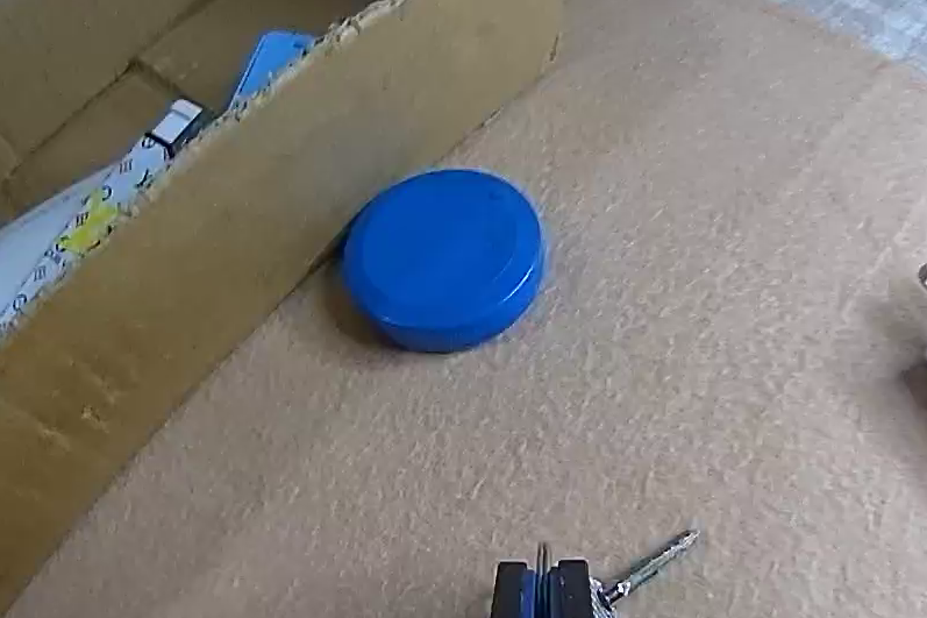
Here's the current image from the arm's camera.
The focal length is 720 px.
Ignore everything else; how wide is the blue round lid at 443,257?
Roughly 4.9 centimetres

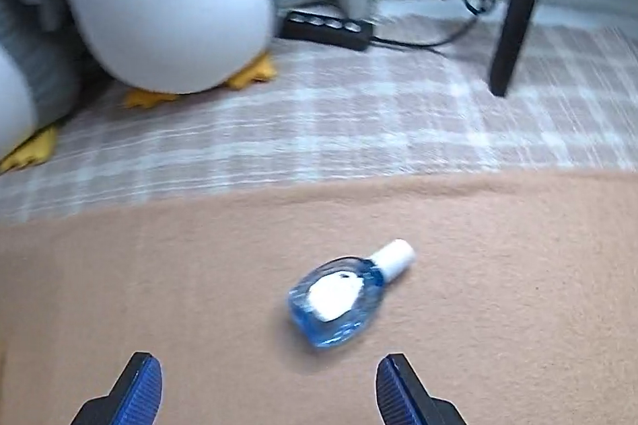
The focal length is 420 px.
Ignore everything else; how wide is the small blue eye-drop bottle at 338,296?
Roughly 2.7 centimetres

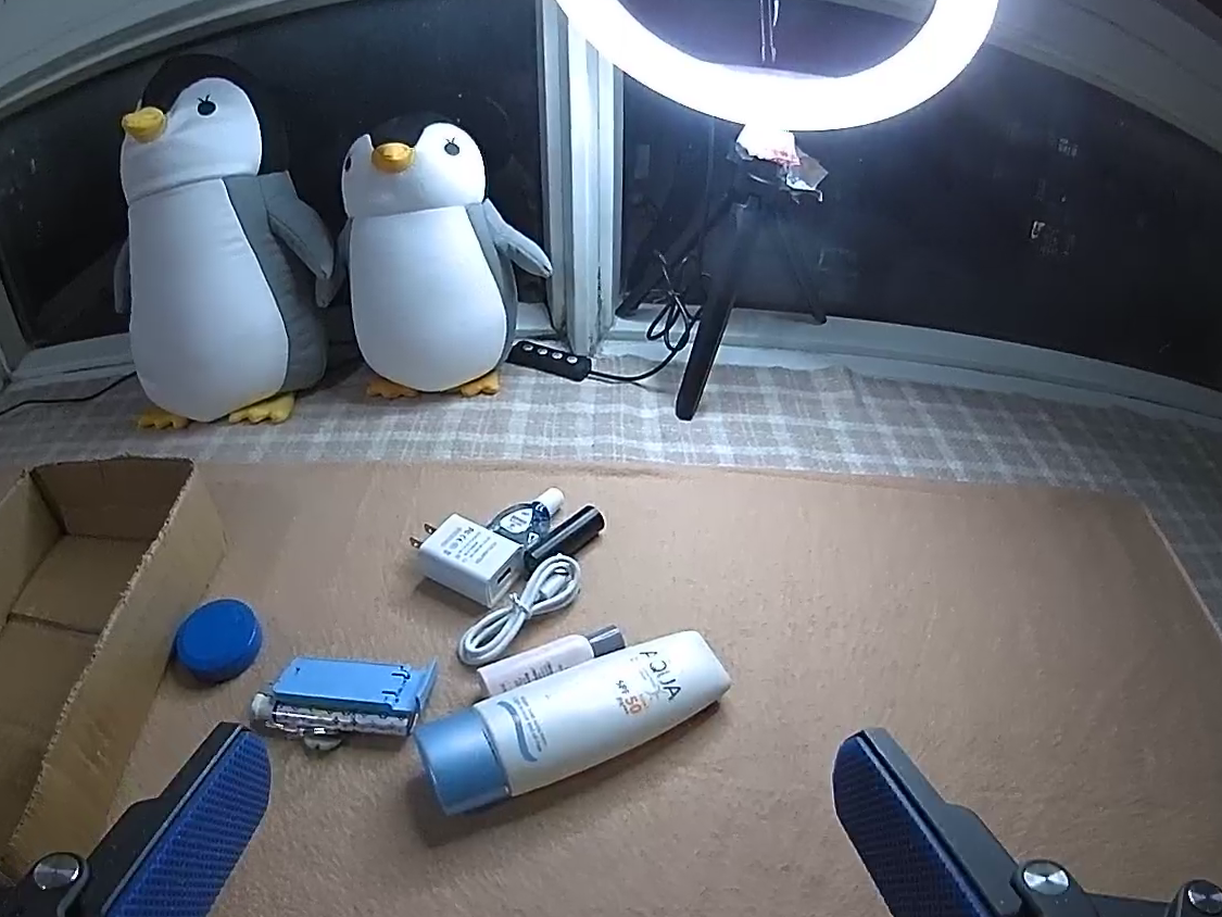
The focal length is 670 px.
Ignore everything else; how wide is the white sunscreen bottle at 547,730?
Roughly 4.3 centimetres

